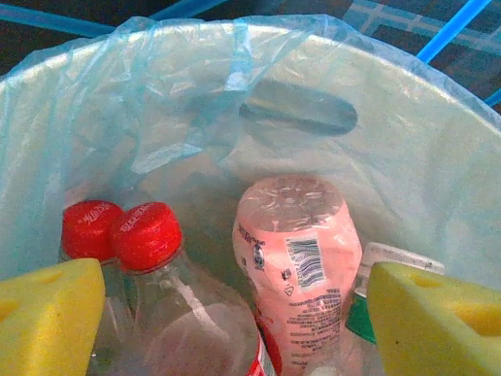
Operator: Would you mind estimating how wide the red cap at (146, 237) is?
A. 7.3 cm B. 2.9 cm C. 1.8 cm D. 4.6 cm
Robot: B
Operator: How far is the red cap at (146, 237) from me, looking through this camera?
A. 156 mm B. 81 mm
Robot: A
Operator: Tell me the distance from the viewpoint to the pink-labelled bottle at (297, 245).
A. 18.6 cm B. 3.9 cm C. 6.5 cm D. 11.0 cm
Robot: A
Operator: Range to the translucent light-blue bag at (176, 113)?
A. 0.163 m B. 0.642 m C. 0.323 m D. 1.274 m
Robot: A
